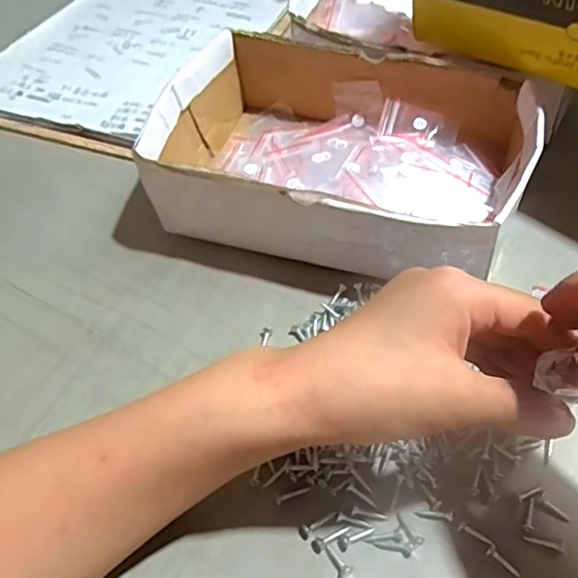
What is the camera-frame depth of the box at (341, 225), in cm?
38.5
